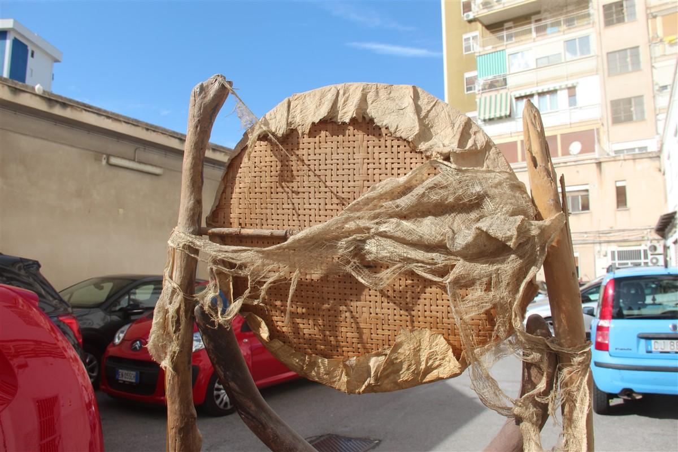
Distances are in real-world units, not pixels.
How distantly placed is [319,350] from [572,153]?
2754 centimetres

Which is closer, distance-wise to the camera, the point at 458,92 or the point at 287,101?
the point at 287,101

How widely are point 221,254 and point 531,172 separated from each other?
956mm

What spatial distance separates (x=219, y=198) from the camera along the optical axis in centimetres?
170

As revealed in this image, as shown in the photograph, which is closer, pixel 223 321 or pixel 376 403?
pixel 223 321

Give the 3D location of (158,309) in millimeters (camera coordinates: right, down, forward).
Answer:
(-576, 268, 1613)

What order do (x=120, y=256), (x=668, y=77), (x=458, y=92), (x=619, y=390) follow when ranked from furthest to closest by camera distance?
1. (x=458, y=92)
2. (x=668, y=77)
3. (x=120, y=256)
4. (x=619, y=390)

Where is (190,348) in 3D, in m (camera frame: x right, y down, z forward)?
(-0.48, 0.40, 1.65)

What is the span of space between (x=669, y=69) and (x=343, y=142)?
29.8 meters

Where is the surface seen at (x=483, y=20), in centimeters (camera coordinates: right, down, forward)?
(899, -1274, 3134)

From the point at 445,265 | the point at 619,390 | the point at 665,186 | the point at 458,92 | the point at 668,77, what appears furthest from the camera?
the point at 458,92

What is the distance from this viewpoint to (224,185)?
1688mm

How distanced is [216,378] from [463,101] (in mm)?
30176

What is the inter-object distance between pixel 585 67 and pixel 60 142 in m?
26.2

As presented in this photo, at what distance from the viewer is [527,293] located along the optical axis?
1.49 meters

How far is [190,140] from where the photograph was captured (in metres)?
1.65

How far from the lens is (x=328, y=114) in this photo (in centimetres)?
159

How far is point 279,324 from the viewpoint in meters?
1.64

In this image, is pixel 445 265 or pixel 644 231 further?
pixel 644 231

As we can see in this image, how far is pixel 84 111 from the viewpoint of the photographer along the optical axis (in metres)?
9.75

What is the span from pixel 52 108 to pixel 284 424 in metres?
9.46

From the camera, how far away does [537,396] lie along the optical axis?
4.68 feet

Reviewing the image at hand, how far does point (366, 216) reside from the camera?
1470 millimetres
